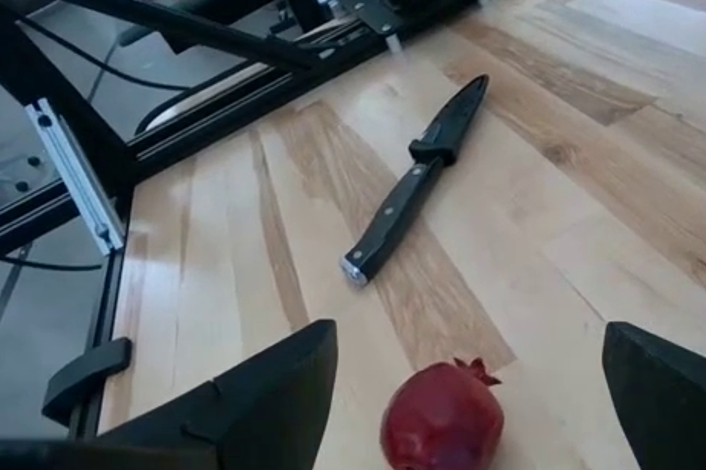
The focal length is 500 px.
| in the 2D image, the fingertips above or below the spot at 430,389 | above |
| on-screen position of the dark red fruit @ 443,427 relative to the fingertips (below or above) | below |
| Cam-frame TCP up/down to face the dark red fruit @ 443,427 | down |
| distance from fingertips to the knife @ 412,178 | 22.8 centimetres |
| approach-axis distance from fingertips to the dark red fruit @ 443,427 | 4.8 centimetres |
